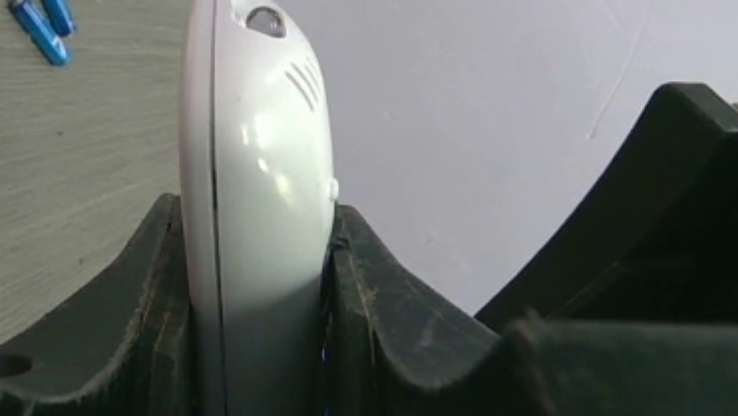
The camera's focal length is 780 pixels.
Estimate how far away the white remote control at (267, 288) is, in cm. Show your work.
Actual size ≈ 1.8 cm
Endpoints: (189, 288), (323, 288)
Size in pixels = 323 - 189 = 134 px
Depth = focal length · actual size / size in pixels = 780 · 1.8 / 134 = 10.5 cm
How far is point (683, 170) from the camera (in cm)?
15.0
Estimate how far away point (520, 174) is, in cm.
73.4
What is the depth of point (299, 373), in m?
0.105
